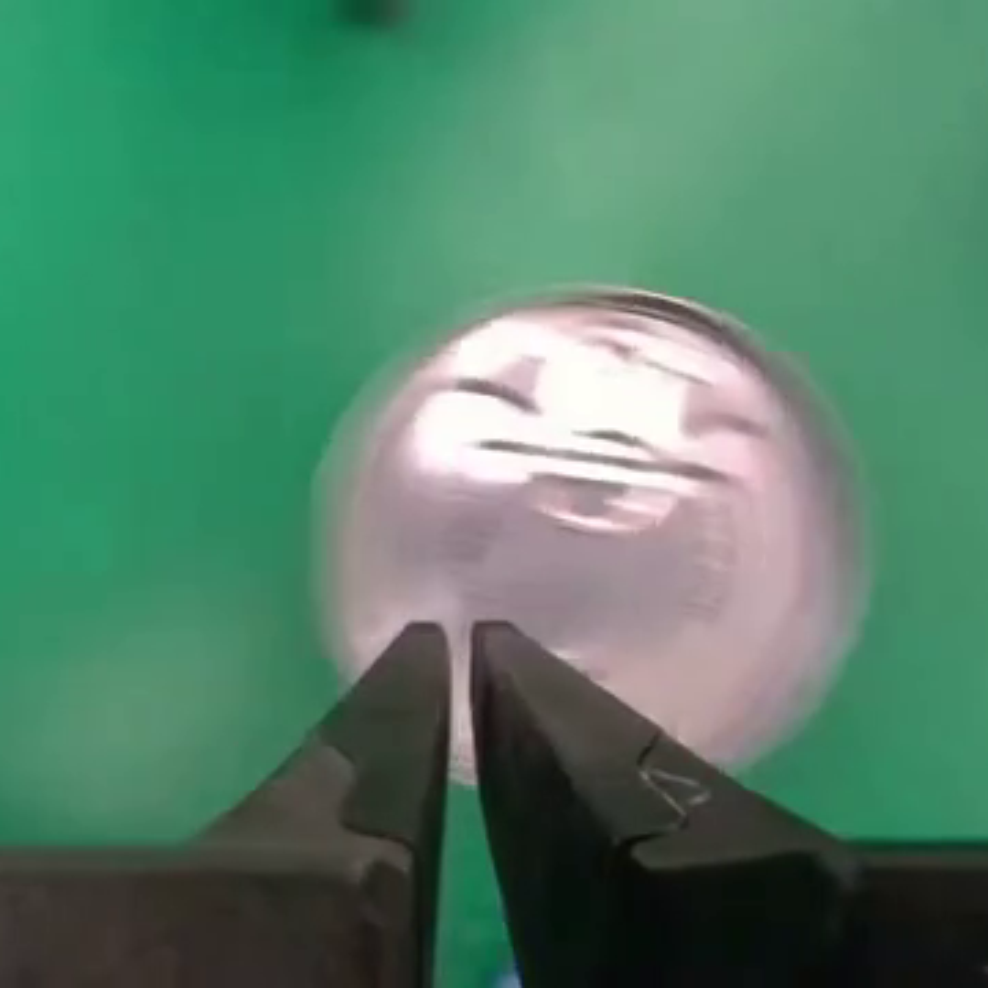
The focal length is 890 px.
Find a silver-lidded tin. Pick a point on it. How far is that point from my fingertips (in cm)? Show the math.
Where the fingertips would meet: at (460, 657), depth ≈ 11.0 cm
Silver-lidded tin: at (585, 478), depth ≈ 13.7 cm
Forward = object depth − fingertip depth = 13.7 − 11.0 = 2.7 cm
Right of the fingertips ≈ 2.2 cm
Down from the fingertips ≈ -2.3 cm
Total distance = √(forward² + right² + down²) = √(2.7² + 2.2² + (-2.3)²) = 4.2 cm
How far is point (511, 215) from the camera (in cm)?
16.8
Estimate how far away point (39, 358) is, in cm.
16.9
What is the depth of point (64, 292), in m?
0.167
